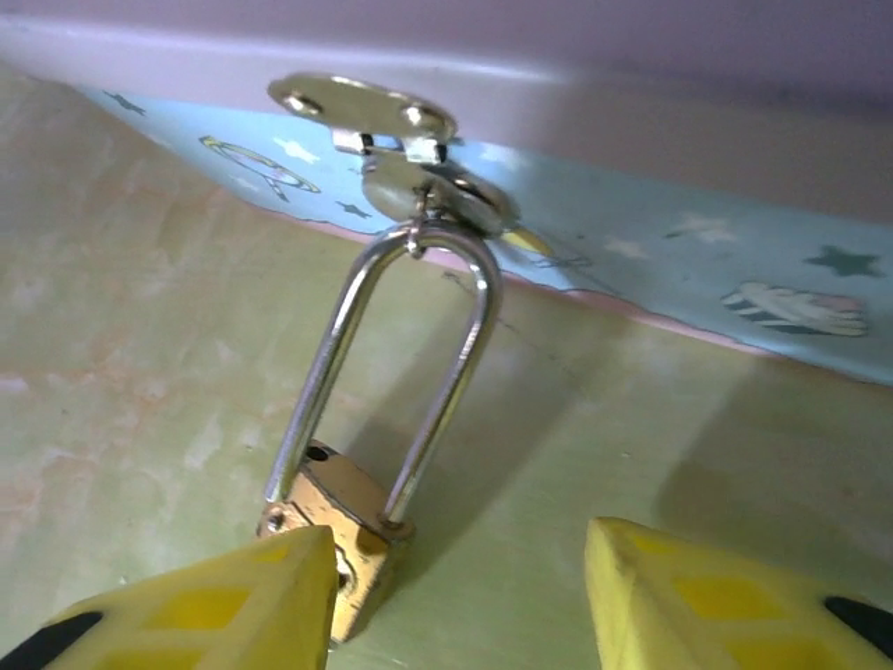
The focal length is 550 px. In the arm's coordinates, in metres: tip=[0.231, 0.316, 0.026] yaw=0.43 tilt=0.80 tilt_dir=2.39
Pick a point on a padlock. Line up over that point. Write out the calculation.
Padlock: at (317, 487)
Where the gripper would land: (489, 541)
Offset right in the image ≈ -0.028 m
Offset up in the image ≈ 0.011 m
Image right, in the arm's axes = (cos(yaw), sin(yaw)) = (cos(0.43), sin(0.43)) = (0.909, 0.417)
Image up, in the arm's axes = (-sin(yaw), cos(yaw)) = (-0.417, 0.909)
Move = offset right · image right + offset up · image up = -0.028 · (0.909, 0.417) + 0.011 · (-0.417, 0.909) = (-0.030, -0.002) m
Target = tip + move = (0.231, 0.316) + (-0.030, -0.002) = (0.201, 0.314) m
Distance to move = √((-0.030)² + (-0.002)²) = 0.030 m
Lined up before the move (within 0.02 m)? 0.030 ≥ 0.02, so no
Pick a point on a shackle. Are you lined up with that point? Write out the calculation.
Shackle: at (429, 231)
Where the gripper would land: (489, 541)
Offset right in the image ≈ 0.008 m, ignoring height (the point only appears left of the landing spot because of the viewpoint)
Offset up in the image ≈ 0.045 m
Image right, in the arm's axes = (cos(yaw), sin(yaw)) = (cos(0.43), sin(0.43)) = (0.909, 0.417)
Image up, in the arm's axes = (-sin(yaw), cos(yaw)) = (-0.417, 0.909)
Move = offset right · image right + offset up · image up = 0.008 · (0.909, 0.417) + 0.045 · (-0.417, 0.909) = (-0.011, 0.044) m
Target = tip + move = (0.231, 0.316) + (-0.011, 0.044) = (0.220, 0.360) m
Distance to move = √((-0.011)² + 0.044²) = 0.045 m
Lined up (within 0.02 m)? 0.045 ≥ 0.02, so no
